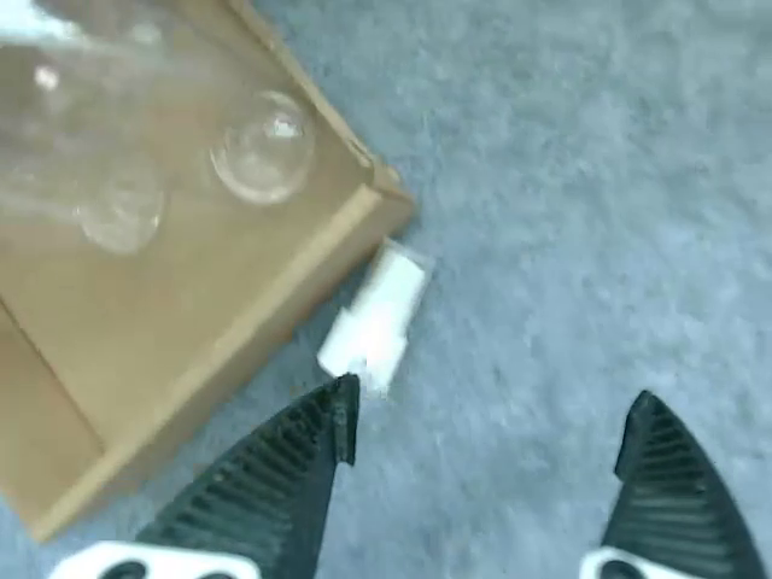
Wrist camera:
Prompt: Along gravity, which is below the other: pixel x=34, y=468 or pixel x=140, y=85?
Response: pixel x=140, y=85

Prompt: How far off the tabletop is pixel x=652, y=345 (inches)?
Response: 0.0

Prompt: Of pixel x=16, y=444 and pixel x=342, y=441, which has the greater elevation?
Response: pixel x=342, y=441

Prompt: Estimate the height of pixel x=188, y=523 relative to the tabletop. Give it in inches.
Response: 3.8

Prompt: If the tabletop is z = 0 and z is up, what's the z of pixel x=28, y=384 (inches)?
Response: 0.7

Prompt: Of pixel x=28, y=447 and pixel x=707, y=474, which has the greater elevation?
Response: pixel x=707, y=474

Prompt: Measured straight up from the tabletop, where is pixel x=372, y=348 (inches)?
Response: 0.8

